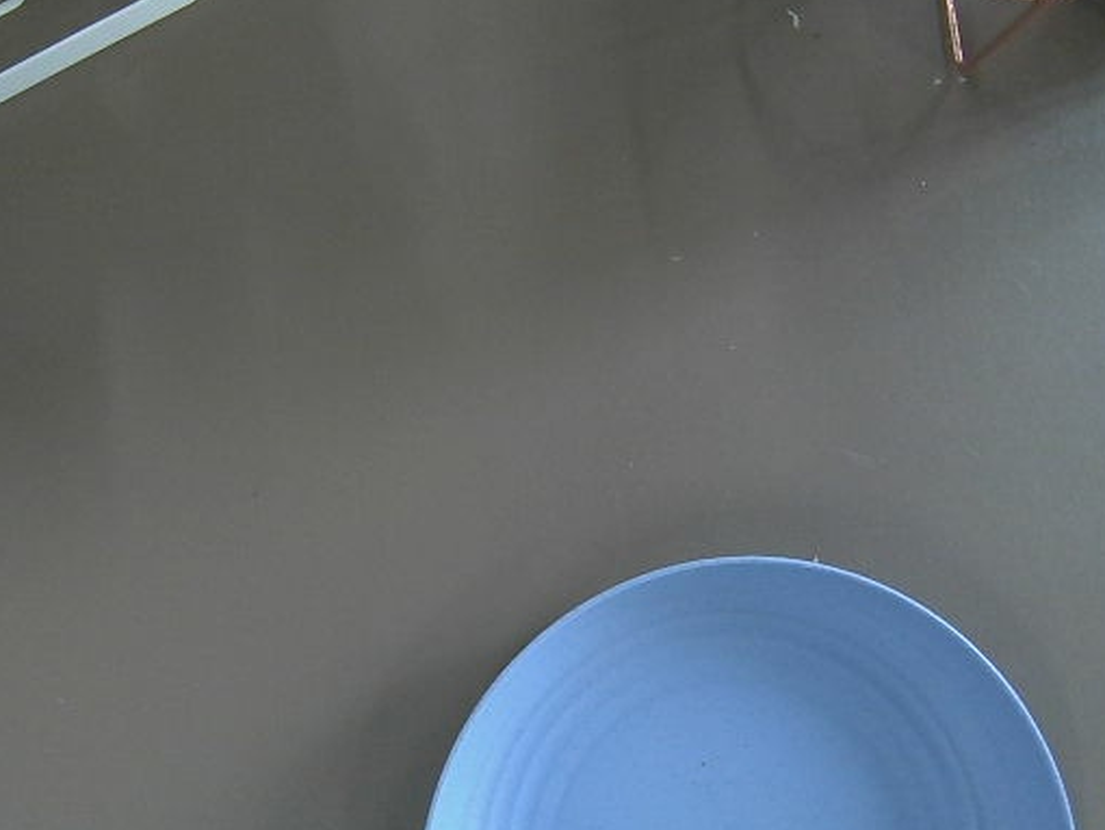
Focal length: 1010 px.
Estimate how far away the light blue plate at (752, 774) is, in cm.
34.7
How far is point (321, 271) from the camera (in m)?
0.373
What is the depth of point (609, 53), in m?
0.385
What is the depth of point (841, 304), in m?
0.382
